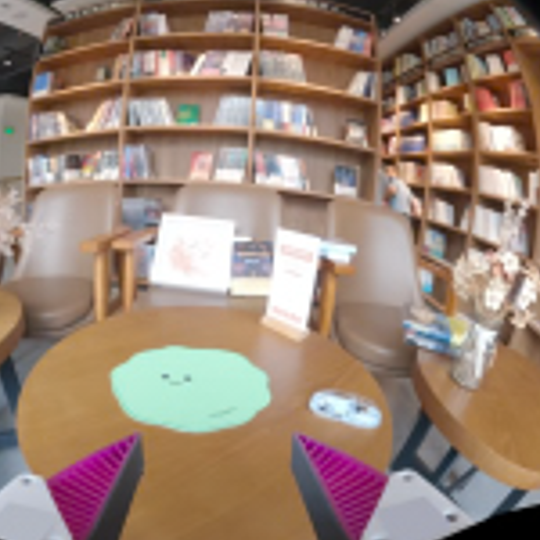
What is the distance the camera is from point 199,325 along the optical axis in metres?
0.673

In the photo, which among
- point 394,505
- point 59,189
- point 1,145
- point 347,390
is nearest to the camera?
point 394,505

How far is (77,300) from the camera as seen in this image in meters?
0.925

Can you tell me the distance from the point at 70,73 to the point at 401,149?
3589mm

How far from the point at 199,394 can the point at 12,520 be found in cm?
41.9

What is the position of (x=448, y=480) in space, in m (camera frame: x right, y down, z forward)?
(0.729, 0.737, 0.840)

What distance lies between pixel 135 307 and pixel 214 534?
33.11 inches

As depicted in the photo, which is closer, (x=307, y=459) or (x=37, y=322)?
(x=307, y=459)

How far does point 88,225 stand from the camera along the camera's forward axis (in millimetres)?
1193

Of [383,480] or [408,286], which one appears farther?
[408,286]

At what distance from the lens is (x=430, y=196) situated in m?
3.003

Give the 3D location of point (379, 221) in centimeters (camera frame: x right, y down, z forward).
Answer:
(50.4, -23.3, 137.2)

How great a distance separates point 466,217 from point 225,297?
7.628 ft

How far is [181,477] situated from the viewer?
0.290m

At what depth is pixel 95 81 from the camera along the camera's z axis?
6.161 feet

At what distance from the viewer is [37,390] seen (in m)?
0.362

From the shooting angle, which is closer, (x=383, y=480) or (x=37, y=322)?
(x=383, y=480)

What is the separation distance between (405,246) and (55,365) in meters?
1.399

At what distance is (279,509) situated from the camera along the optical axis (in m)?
0.269

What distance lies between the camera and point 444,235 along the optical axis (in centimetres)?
298.6

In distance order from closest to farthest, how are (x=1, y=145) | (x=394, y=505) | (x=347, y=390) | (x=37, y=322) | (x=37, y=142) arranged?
(x=394, y=505) → (x=347, y=390) → (x=37, y=322) → (x=37, y=142) → (x=1, y=145)

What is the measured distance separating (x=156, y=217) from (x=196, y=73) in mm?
1075

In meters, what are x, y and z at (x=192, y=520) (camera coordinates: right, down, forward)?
(-0.069, 0.250, 0.237)
